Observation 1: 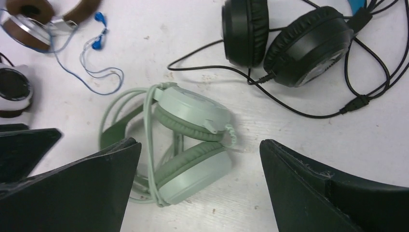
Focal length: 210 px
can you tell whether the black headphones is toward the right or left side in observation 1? right
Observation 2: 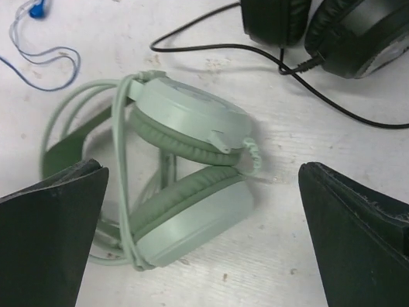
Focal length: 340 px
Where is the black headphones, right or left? right
